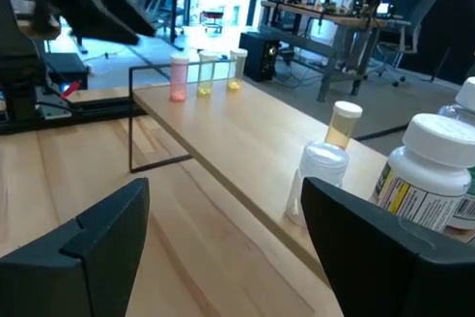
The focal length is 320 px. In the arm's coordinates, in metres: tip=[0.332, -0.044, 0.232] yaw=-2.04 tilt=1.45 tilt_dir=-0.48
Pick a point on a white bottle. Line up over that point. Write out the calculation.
White bottle: at (425, 180)
Going straight down, the gripper lands: below the picture
Gap right in the picture ~ 0.131 m
Gap up in the picture ~ 0.072 m
Picture right, in the arm's axes = (cos(yaw), sin(yaw)) = (cos(-2.04), sin(-2.04)) = (-0.452, -0.892)
Picture up, in the arm's axes = (-sin(yaw), cos(yaw)) = (0.892, -0.452)
Move = gap right * picture right + gap up * picture up = 0.131 * (-0.452, -0.892) + 0.072 * (0.892, -0.452) = (0.005, -0.149) m
Target = tip + move = (0.332, -0.044) + (0.005, -0.149) = (0.337, -0.193) m
Length of the move = sqrt(0.005**2 + (-0.149)**2) = 0.149 m
Lined up to begin with (within 0.02 m)? 0.149 >= 0.02, so no
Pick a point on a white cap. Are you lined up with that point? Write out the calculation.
White cap: at (444, 139)
Going straight down, the gripper lands: below the picture
Gap right in the picture ~ 0.133 m
Gap up in the picture ~ 0.075 m
Picture right, in the arm's axes = (cos(yaw), sin(yaw)) = (cos(-2.04), sin(-2.04)) = (-0.452, -0.892)
Picture up, in the arm's axes = (-sin(yaw), cos(yaw)) = (0.892, -0.452)
Move = gap right * picture right + gap up * picture up = 0.133 * (-0.452, -0.892) + 0.075 * (0.892, -0.452) = (0.007, -0.153) m
Target = tip + move = (0.332, -0.044) + (0.007, -0.153) = (0.339, -0.197) m
Length of the move = sqrt(0.007**2 + (-0.153)**2) = 0.153 m
Lined up (within 0.02 m)? 0.153 >= 0.02, so no
